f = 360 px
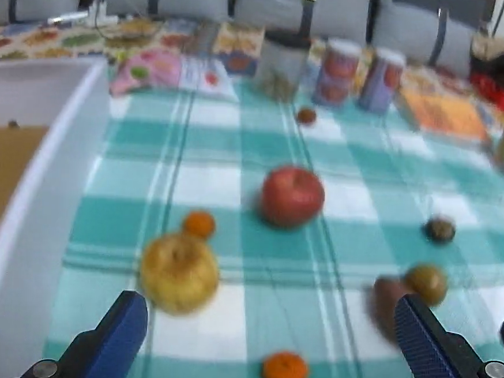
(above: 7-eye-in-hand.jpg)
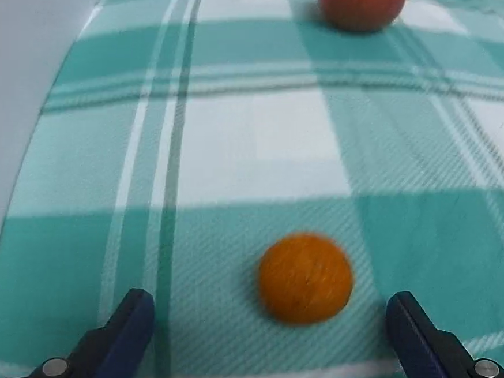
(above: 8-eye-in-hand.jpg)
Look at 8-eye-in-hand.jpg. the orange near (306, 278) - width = 3.2 centimetres.
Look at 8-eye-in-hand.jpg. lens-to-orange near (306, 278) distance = 10.6 centimetres.
